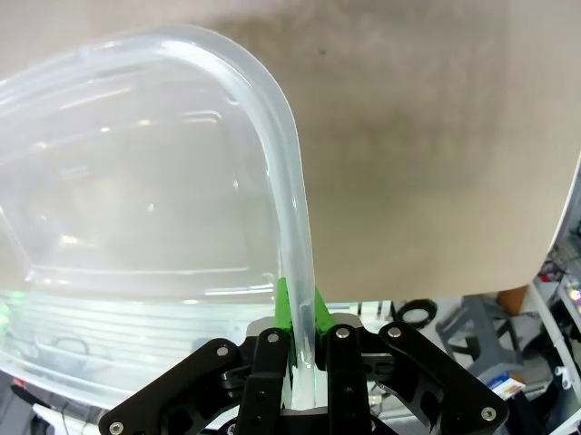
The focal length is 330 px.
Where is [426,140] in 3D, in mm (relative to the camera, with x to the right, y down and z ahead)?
(77, -48, 173)

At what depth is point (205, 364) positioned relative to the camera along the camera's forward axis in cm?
9.6

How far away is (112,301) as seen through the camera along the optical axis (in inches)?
9.91

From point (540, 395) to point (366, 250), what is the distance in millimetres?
2600

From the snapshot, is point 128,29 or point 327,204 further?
point 327,204

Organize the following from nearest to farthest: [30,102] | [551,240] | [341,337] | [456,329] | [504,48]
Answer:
[341,337], [504,48], [30,102], [551,240], [456,329]

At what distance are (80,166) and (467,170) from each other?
0.833 ft

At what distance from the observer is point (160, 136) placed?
181 millimetres

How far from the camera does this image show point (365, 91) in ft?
0.527

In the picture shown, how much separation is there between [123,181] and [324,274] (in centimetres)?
15.4

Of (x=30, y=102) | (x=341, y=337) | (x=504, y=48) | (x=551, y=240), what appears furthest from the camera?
(x=551, y=240)

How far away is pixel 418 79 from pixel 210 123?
0.116 metres

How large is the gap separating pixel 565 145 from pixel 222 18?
225mm

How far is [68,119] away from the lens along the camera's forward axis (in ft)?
0.573

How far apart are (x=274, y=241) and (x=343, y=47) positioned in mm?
125

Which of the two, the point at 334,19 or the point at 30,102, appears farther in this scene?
the point at 30,102

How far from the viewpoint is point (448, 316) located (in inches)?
59.15

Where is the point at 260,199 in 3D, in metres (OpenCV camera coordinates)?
(-0.019, -0.015, 0.200)

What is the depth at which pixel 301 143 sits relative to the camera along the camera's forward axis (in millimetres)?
180

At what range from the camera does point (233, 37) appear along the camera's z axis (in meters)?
0.148

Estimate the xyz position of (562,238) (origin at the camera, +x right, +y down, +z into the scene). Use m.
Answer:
(1.153, 0.061, 1.062)

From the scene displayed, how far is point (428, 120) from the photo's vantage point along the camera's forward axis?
167mm

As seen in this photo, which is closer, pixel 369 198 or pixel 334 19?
pixel 334 19
